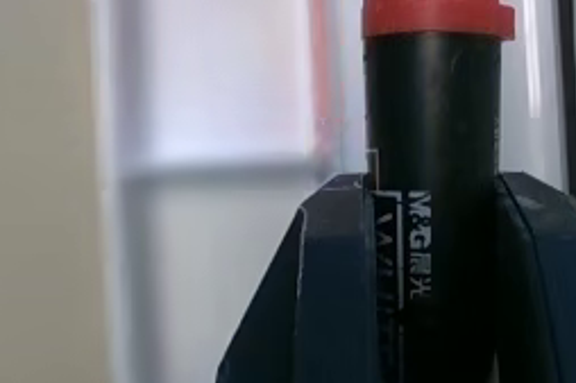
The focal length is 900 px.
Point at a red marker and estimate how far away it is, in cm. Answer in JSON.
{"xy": [434, 19], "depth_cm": 11.6}
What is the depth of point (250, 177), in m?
0.166
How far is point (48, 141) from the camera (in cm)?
16.6
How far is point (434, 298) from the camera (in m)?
0.115
